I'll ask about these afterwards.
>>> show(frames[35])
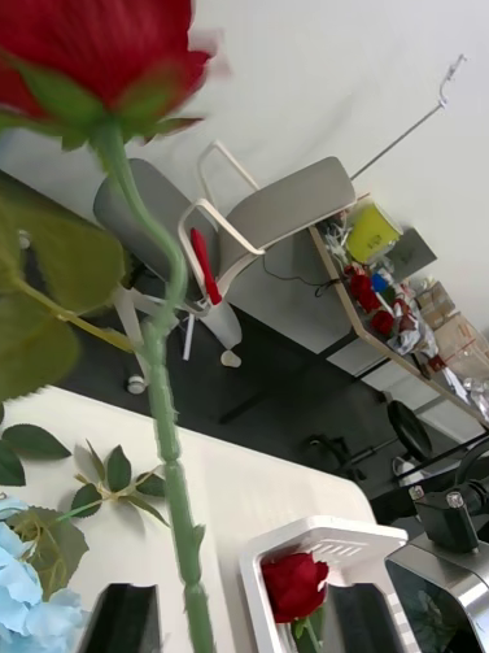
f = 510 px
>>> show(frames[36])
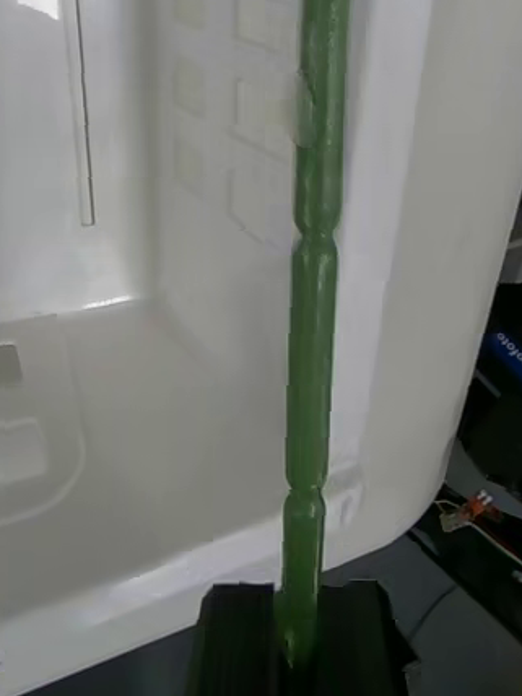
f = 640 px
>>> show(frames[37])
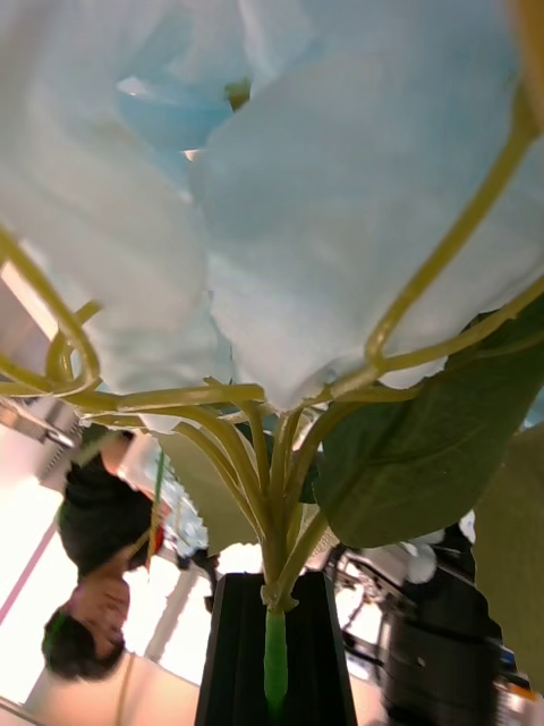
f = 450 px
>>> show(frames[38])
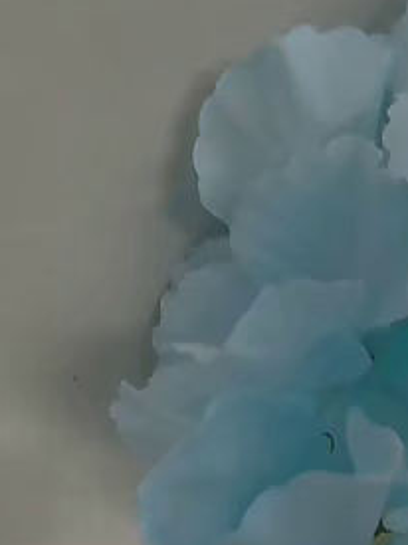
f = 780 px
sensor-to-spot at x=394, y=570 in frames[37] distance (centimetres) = 34
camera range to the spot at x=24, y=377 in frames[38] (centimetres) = 11
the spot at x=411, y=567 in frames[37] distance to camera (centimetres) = 34
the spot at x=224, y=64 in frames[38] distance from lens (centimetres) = 11
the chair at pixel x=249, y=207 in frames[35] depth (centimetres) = 179
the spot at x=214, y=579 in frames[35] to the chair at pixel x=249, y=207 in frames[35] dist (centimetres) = 141
